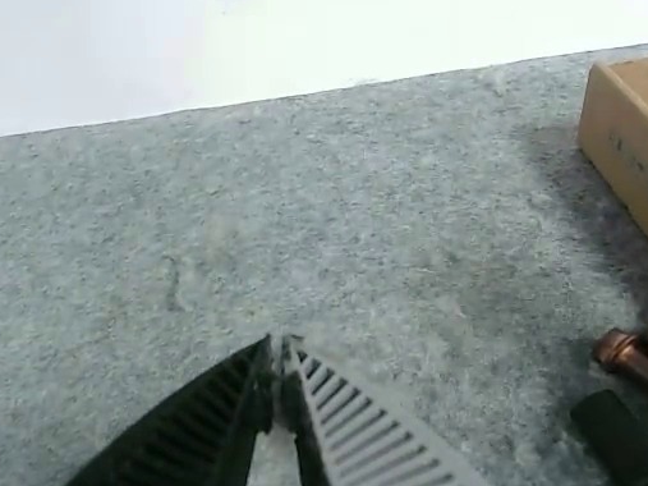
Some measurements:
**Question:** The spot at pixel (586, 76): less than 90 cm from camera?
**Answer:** yes

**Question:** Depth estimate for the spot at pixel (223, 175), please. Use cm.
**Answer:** about 38.8 cm

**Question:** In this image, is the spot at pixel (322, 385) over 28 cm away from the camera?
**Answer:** no

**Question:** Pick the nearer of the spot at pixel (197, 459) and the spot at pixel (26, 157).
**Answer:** the spot at pixel (197, 459)

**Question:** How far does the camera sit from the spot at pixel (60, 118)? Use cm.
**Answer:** about 47.0 cm

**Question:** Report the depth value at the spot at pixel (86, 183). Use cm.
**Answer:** about 40.4 cm

